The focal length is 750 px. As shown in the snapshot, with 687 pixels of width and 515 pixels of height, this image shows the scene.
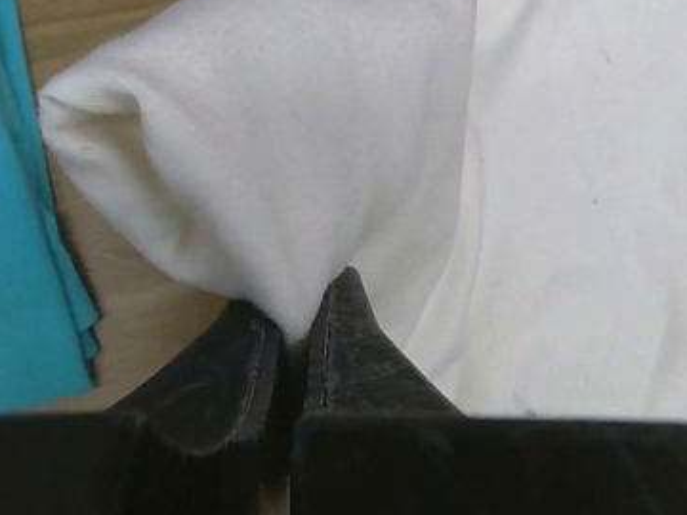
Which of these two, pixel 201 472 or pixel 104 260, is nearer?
pixel 201 472

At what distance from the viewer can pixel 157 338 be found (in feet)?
0.894

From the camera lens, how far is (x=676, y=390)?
26.2cm

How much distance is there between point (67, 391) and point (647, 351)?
0.650 feet

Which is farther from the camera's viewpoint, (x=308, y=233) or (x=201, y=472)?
(x=308, y=233)

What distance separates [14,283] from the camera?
0.804ft

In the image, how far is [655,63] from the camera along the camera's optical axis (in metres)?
0.259

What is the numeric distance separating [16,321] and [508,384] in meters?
0.161

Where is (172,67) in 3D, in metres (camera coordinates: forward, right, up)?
(0.107, -0.025, 0.028)

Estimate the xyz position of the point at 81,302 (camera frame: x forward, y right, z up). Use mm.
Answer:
(256, -90, -15)

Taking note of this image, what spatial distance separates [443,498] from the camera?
0.033 meters

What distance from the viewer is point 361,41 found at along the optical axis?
137 millimetres

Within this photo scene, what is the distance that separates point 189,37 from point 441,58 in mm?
66

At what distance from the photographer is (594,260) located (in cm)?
25.1

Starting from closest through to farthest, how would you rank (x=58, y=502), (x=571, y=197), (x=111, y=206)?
(x=58, y=502), (x=111, y=206), (x=571, y=197)

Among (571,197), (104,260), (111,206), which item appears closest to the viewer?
(111,206)

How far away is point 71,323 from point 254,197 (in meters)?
0.164

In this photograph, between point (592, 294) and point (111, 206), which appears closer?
point (111, 206)

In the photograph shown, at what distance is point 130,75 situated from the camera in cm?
10.3

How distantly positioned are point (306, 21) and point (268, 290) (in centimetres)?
4.9

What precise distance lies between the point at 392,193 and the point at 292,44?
0.124 ft

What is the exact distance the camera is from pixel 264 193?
0.114 metres

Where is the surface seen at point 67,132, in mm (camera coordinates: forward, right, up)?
(107, -40, 18)
